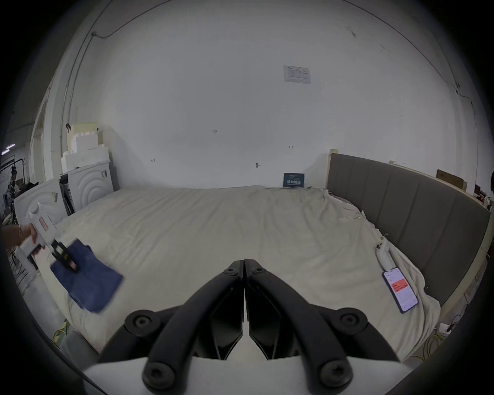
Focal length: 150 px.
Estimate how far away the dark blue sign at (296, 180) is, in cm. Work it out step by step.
Real span ≈ 17.8 cm
Edges: (283, 180), (304, 180)
Apparent span = 304 - 283 = 21 px
Depth = focal length · real span / apparent span = 150 · 17.8 / 21 = 127.1 cm
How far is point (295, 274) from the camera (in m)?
0.359
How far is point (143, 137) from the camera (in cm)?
110.8
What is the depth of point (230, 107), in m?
1.006
